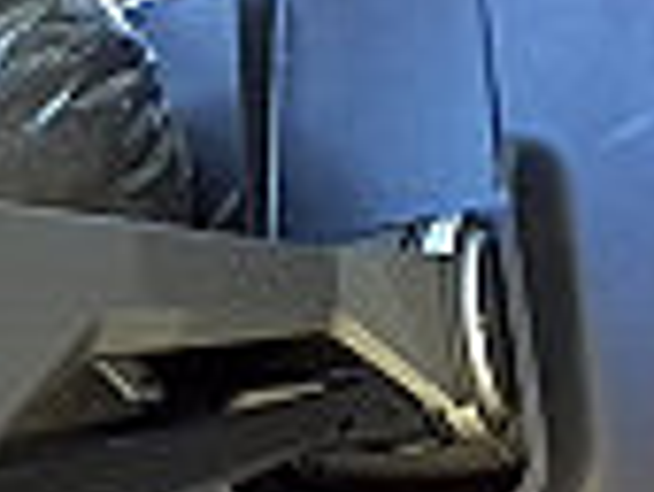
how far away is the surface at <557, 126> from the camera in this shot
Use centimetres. 40.4 cm
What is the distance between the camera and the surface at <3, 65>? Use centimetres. 35.4 cm
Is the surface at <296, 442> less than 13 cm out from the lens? no
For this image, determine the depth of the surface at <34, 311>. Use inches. 6.1 in
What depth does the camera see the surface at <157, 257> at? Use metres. 0.186 m
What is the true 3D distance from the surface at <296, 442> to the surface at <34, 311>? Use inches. 4.6 in
